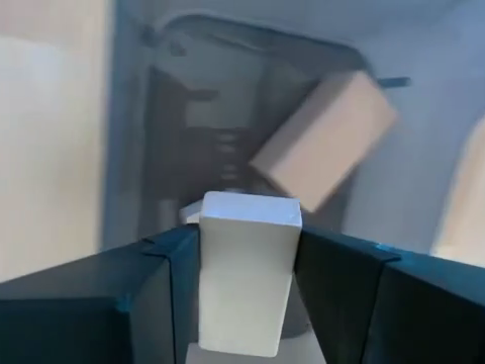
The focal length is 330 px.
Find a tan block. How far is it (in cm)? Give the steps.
Position in the image: (321, 143)
Edges: (281, 188), (375, 83)
Apparent size = sqrt((375 - 281)^2 + (188 - 83)^2) = 141 px
Physical size ≈ 6.4 cm
Distance from the camera = focal length * physical size / apparent size = 330 * 6.4 / 141 = 15.0 cm
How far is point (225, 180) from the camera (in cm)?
17.4
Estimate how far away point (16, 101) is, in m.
0.143
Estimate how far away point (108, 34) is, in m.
0.146
